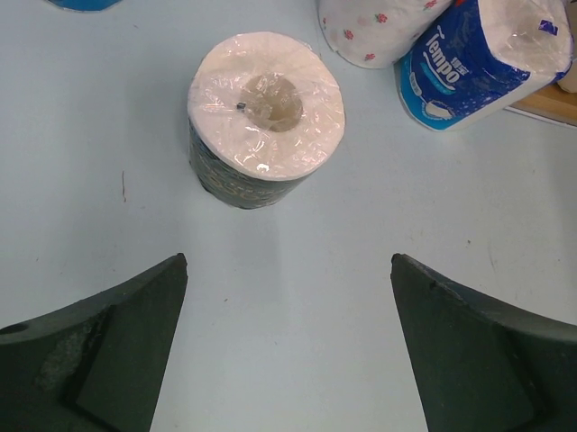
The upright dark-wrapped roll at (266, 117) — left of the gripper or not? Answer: Yes.
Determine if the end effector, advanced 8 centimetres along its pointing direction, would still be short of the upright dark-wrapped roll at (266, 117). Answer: Yes.
